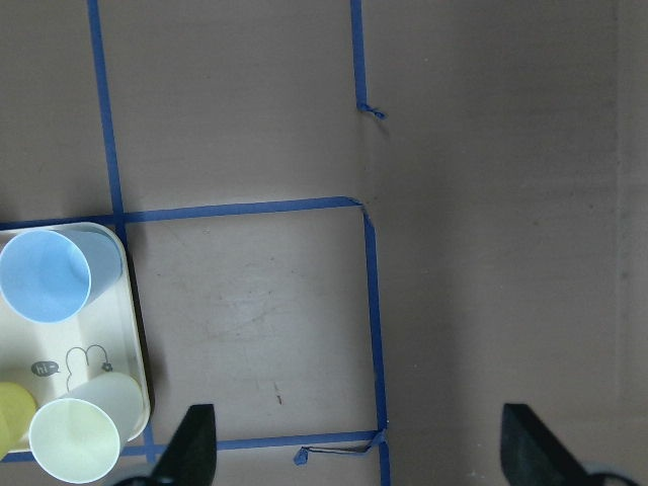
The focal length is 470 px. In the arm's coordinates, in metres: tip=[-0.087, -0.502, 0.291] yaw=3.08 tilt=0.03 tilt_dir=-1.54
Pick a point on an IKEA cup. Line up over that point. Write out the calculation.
IKEA cup: pixel (16, 402)
Going straight down, the gripper lands at: (342, 279)
Offset right in the image ≈ -0.314 m
Offset up in the image ≈ -0.109 m
Image right, in the arm's axes = (cos(yaw), sin(yaw)) = (cos(3.08), sin(3.08)) = (-0.998, 0.062)
Image up, in the arm's axes = (-sin(yaw), cos(yaw)) = (-0.062, -0.998)
Move = offset right × image right + offset up × image up = -0.314 × (-0.998, 0.062) + (-0.109) × (-0.062, -0.998) = (0.320, 0.089) m
Target = tip + move = (-0.087, -0.502) + (0.320, 0.089) = (0.233, -0.413) m
Distance to move = √(0.320² + 0.089²) = 0.332 m
Lined up before the move (within 0.02 m)? 0.332 ≥ 0.02, so no
